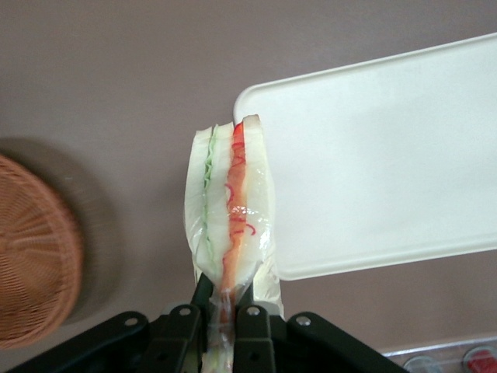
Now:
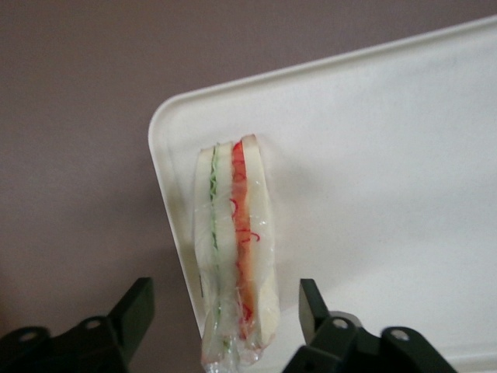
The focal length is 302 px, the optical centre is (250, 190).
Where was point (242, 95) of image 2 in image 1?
[296, 84]
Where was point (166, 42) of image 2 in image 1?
[249, 50]
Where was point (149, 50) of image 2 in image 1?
[237, 55]
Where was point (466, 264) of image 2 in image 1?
[427, 191]
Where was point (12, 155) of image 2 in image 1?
[139, 121]
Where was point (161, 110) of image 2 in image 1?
[244, 93]
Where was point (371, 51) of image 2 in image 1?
[375, 60]
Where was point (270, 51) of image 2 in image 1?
[314, 58]
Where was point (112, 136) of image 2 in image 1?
[209, 109]
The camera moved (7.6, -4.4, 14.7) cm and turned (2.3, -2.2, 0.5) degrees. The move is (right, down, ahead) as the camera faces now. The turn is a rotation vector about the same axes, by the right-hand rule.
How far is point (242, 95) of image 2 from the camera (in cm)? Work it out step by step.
Same point in image 1: (296, 84)
Lens distortion: small
Corrected for the turn = (296, 84) rotated by (-2.3, 2.2, -0.5) degrees = (306, 96)
Shift in x = 306 - 242 = 64 px
Pixels from centre = 306 - 250 = 56 px
Depth = (focal length × move right - pixels from centre × move ahead) / shift = (302 × 7.6 - 56 × 14.7) / 64 = (2295.2 - 823.2) / 64 = 1472 / 64 = 23.0 cm
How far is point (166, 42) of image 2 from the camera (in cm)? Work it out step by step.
Same point in image 1: (249, 50)
Lens distortion: small
Corrected for the turn = (249, 50) rotated by (-2.3, 2.2, -0.5) degrees = (259, 64)
Shift in x = 259 - 166 = 93 px
Pixels from centre = 259 - 250 = 9 px
Depth = (focal length × move right - pixels from centre × move ahead) / shift = (302 × 7.6 - 9 × 14.7) / 93 = (2295.2 - 132.3) / 93 = 2162.9 / 93 = 23.3 cm
